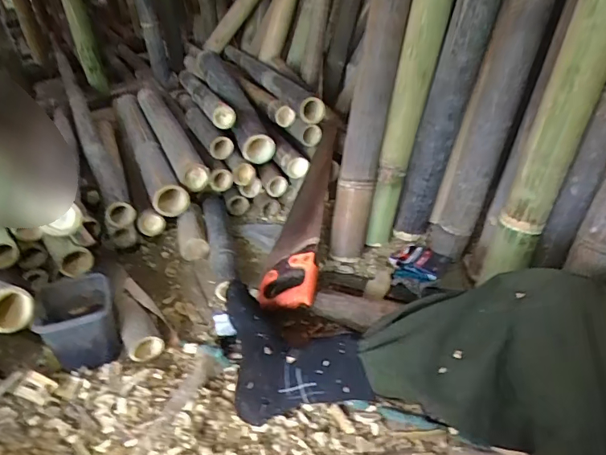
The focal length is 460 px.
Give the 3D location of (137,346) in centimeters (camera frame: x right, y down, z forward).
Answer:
(-27.1, 19.5, 75.4)

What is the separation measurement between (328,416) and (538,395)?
289 millimetres

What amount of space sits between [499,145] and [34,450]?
34.06 inches

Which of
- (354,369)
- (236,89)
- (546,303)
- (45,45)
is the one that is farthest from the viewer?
(45,45)

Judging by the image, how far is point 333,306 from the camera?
0.791 meters

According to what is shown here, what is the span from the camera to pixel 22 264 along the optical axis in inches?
34.67

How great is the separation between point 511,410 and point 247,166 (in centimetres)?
70.1

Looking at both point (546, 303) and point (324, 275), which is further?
point (324, 275)

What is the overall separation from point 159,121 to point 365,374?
2.865 feet

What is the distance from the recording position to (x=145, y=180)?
1.000 m

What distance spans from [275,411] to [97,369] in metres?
0.314

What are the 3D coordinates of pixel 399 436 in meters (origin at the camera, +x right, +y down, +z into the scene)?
(0.134, 0.290, 0.637)

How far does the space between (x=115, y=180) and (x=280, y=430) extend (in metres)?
0.655

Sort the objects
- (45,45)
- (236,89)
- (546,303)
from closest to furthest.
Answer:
(546,303)
(236,89)
(45,45)

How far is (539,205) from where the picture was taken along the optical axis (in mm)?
698

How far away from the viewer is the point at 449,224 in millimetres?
887

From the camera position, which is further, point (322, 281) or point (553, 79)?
point (322, 281)

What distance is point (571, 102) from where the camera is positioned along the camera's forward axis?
0.635m

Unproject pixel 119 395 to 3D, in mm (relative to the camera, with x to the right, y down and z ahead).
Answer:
(-281, 256, 703)

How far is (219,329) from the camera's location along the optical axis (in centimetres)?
81.4

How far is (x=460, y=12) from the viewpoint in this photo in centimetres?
74.4

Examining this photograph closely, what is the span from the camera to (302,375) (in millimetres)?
626

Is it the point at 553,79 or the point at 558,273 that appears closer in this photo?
the point at 558,273
